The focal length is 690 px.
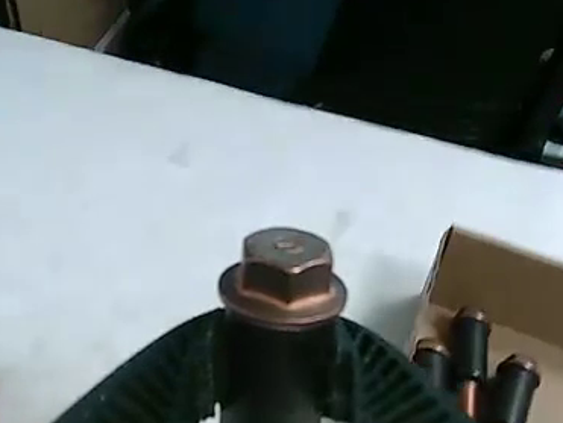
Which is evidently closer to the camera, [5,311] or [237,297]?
[237,297]

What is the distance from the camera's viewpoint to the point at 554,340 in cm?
34.4

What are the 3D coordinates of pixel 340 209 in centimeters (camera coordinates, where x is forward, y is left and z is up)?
(42.0, -3.6, 0.1)

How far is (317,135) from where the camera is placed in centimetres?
48.3

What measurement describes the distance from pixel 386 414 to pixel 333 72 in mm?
493

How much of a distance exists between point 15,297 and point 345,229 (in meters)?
0.184

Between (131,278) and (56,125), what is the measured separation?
0.488 feet

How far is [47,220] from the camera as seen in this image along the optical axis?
38.2 cm

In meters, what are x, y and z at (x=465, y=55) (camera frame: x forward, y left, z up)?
(0.572, -0.153, 0.130)

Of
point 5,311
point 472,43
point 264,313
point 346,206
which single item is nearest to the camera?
point 264,313

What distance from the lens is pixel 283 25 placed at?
18.58 inches

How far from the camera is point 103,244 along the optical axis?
37.2 centimetres

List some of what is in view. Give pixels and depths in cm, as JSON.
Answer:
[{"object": "assembled bolt-and-sleeve", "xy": [286, 287], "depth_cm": 11.4}]

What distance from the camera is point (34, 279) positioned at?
351mm

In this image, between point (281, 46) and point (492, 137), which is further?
point (492, 137)

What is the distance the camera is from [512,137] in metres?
0.633

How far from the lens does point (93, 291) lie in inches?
13.72

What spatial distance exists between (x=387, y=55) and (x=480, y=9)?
0.079 metres
